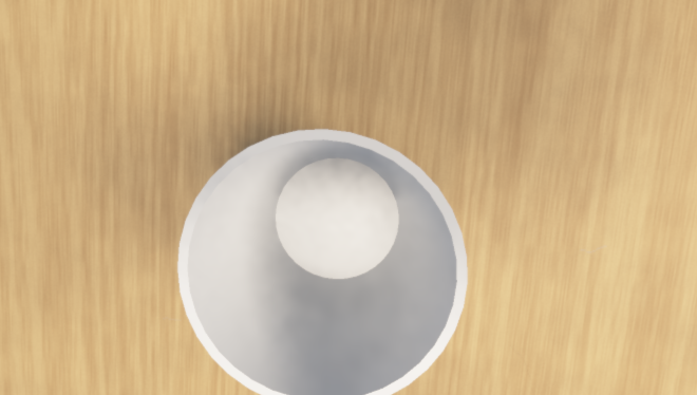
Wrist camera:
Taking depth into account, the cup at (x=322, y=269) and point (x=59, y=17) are 16.2 centimeters apart.
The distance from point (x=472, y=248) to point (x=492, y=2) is 10.6 centimeters.
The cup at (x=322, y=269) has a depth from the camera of 24.7 centimeters.
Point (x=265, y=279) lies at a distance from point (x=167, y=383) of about 9.3 centimeters.
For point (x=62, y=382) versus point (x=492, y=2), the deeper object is point (x=62, y=382).
